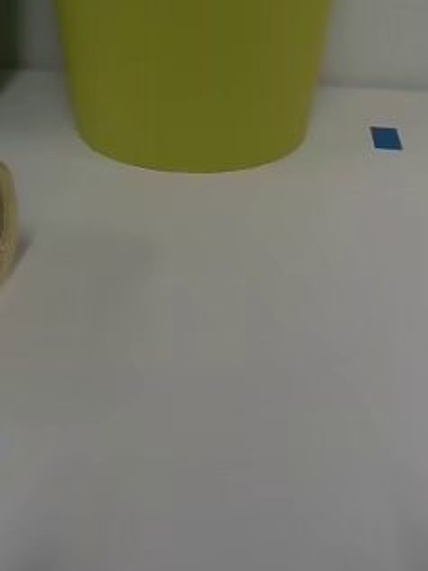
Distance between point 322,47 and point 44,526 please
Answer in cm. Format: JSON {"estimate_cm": 32.6}
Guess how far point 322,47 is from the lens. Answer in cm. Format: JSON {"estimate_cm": 43.1}
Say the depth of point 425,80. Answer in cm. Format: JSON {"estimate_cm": 56.4}
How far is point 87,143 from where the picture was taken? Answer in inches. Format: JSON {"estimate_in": 17.8}
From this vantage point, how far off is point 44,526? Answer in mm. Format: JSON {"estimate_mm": 226}
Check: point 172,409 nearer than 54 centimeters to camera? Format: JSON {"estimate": true}
